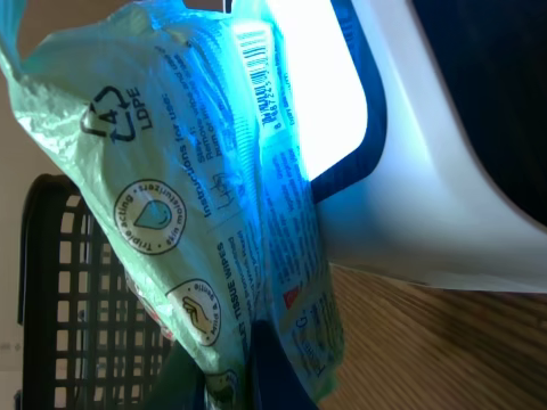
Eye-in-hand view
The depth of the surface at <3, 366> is 85.7 cm.
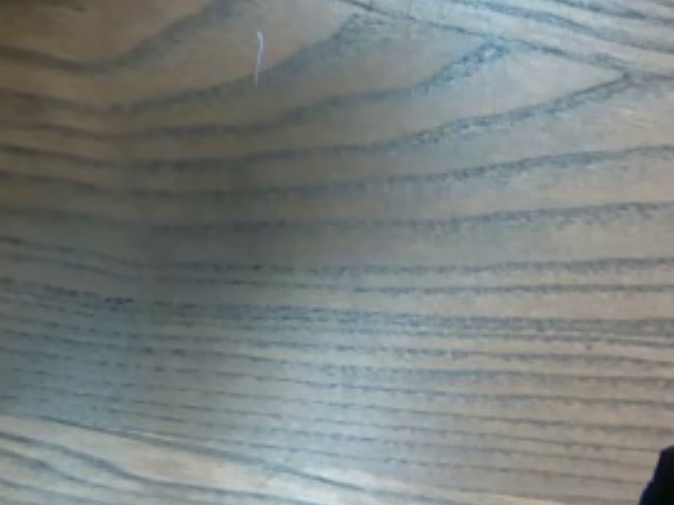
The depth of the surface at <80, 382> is 20.7 cm.
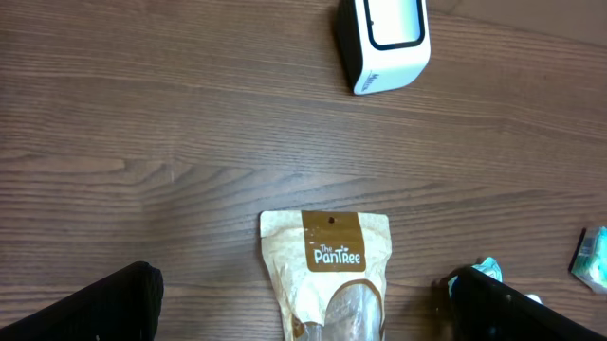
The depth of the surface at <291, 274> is 29.4 cm.
